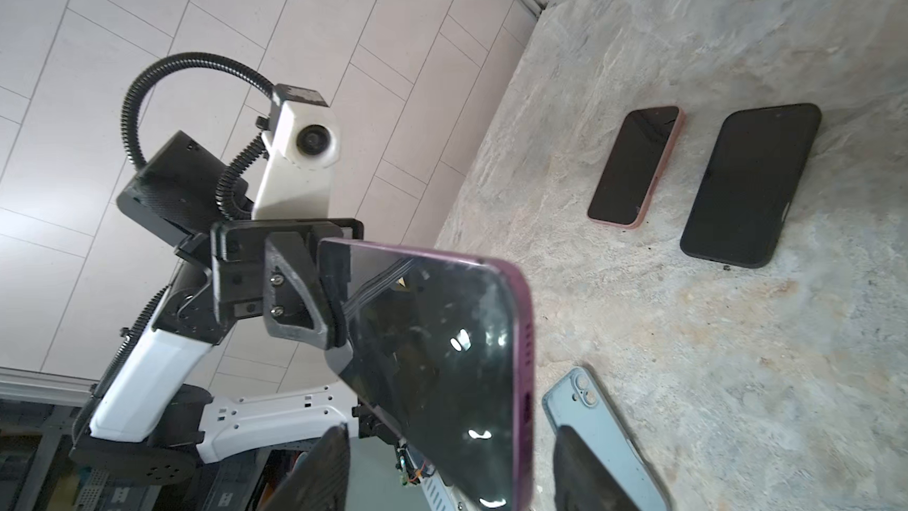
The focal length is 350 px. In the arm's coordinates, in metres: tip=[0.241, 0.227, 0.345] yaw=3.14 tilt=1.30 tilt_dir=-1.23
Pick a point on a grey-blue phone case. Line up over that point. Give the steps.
Grey-blue phone case: pixel (574, 403)
Spot straight below the gripper: (475, 454)
Offset right in the picture ≈ -0.149 m, after correcting for the viewing angle (in raw pixels, the point is right of the landing spot)
Offset up in the picture ≈ 0.103 m
Picture right, in the arm's axes = (cos(yaw), sin(yaw)) = (cos(3.14), sin(3.14)) = (-1.000, 0.002)
Picture up, in the arm's axes = (-sin(yaw), cos(yaw)) = (-0.002, -1.000)
Move = offset right * picture right + offset up * picture up = -0.149 * (-1.000, 0.002) + 0.103 * (-0.002, -1.000) = (0.149, -0.103) m
Goal = tip + move = (0.241, 0.227) + (0.149, -0.103) = (0.390, 0.124) m
Distance to move = sqrt(0.149^2 + (-0.103)^2) = 0.181 m
Lined up before the move (within 0.02 m)? 0.181 >= 0.02, so no
